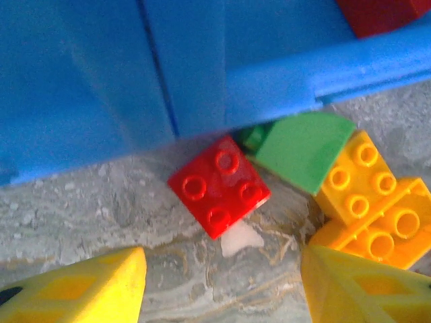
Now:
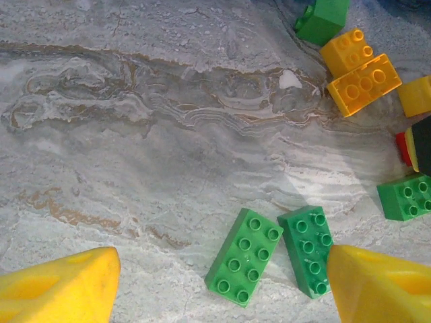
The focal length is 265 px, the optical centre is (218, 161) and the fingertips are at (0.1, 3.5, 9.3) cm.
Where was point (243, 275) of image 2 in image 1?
out of view
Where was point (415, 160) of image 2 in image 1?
out of view
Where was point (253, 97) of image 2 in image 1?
[176, 285]
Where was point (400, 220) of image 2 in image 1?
out of view
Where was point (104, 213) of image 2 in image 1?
out of view
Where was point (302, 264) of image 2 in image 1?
out of view
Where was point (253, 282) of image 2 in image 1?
out of view
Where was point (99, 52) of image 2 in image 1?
out of view
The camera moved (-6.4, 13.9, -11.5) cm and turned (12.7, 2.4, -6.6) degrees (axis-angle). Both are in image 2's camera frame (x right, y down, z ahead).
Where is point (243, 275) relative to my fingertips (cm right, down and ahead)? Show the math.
Same point in image 1: out of view, so can't triangulate
Estimated depth ≈ 18.8 cm
Right of the camera = (x - centre x) · depth / focal length = (243 - 218) · 18.8 / 265 = 1.8 cm
Down from the camera = (y - centre y) · depth / focal length = (275 - 161) · 18.8 / 265 = 8.1 cm
Offset = (right, down, depth) - fingertips = (1.8, 8.1, 18.8) - (0.1, 3.5, 9.3) = (1.7, 4.6, 9.5) cm
If I closed now, would that point be between the fingertips? no
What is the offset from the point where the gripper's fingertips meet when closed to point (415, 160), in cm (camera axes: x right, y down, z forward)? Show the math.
Same point in image 1: out of view, so can't triangulate
Estimated depth ≈ 19.8 cm
Right of the camera ≈ 14.9 cm
Down from the camera ≈ -0.1 cm
Offset = (right, down, depth) - fingertips = (14.9, -0.1, 19.8) - (0.1, 3.5, 9.3) = (14.8, -3.6, 10.5) cm
If I closed now, would that point be between the fingertips? no
